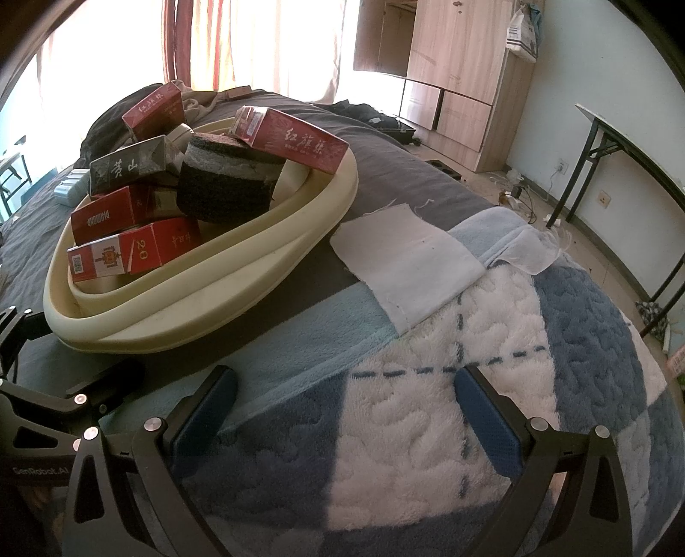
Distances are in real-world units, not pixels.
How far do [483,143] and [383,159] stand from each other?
146.8 centimetres

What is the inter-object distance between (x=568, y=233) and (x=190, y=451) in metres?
1.758

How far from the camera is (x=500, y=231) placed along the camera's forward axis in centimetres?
16.3

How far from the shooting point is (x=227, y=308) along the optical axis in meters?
0.091

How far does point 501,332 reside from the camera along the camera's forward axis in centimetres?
11.6

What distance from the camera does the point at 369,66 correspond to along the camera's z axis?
1444 mm

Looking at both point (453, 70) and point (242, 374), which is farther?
point (453, 70)

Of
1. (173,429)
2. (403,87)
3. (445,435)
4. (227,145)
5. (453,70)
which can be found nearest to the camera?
(173,429)

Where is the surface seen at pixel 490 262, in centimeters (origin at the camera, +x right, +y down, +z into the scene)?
(8.9, -1.5, 14.6)

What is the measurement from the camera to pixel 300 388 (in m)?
0.100

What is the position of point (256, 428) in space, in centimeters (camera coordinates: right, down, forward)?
(-3.5, 5.6, 8.9)

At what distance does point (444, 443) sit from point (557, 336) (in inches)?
3.59

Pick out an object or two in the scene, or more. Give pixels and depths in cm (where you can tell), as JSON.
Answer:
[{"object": "wardrobe", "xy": [463, 64]}, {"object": "basin", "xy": [240, 291], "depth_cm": 9.3}, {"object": "white cloth", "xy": [407, 262], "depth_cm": 14.4}, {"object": "folding table", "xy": [634, 142]}, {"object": "thick sponge", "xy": [227, 189]}, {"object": "fleece blanket", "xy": [428, 429], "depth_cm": 8.9}]

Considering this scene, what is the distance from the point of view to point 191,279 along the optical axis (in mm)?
90

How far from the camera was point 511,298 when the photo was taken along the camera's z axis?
0.422ft

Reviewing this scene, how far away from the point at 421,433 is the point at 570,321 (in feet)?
0.378

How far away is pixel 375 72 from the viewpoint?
1504 mm
